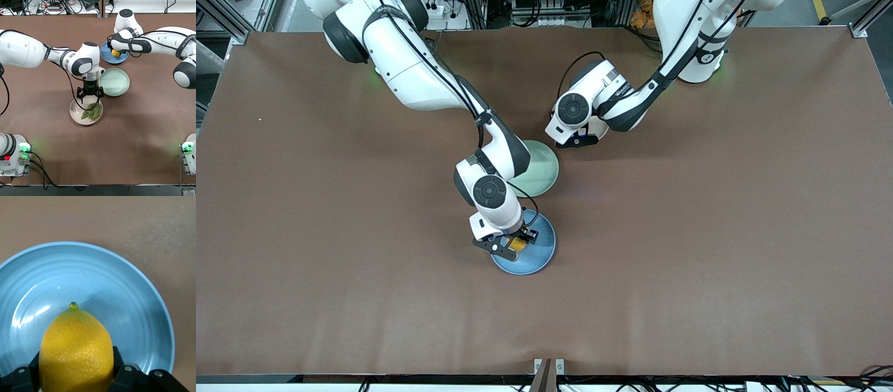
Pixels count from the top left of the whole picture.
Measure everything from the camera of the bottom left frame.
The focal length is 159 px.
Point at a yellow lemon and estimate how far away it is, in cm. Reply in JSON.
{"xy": [77, 353], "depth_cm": 11.0}
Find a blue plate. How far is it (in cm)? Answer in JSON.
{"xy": [130, 294], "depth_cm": 15.6}
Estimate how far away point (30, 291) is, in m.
0.164
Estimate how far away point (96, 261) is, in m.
0.151
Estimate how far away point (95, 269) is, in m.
0.155
